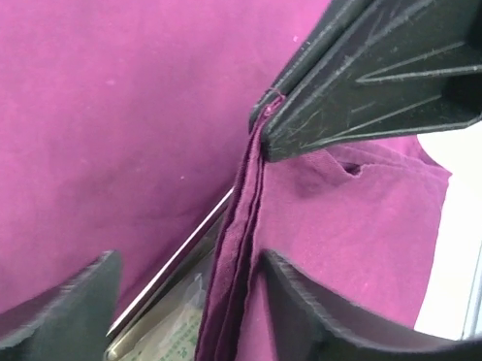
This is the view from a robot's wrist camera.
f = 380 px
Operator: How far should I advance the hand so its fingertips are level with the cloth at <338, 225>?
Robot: approximately 70 millimetres
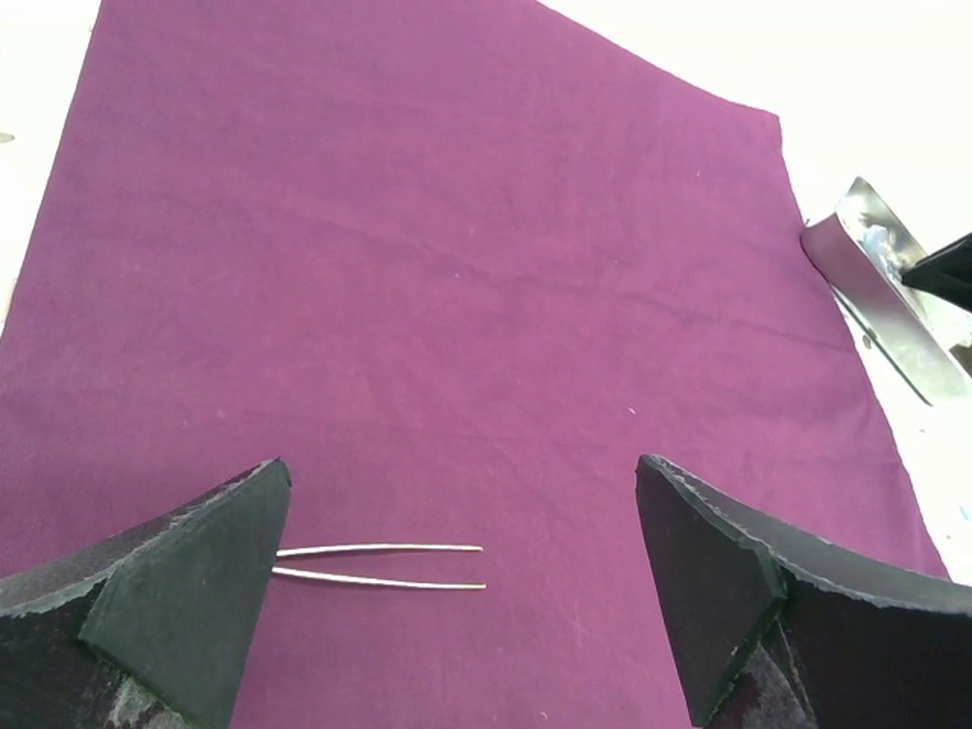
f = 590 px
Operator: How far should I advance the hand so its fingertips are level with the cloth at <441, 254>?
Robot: approximately 195 millimetres
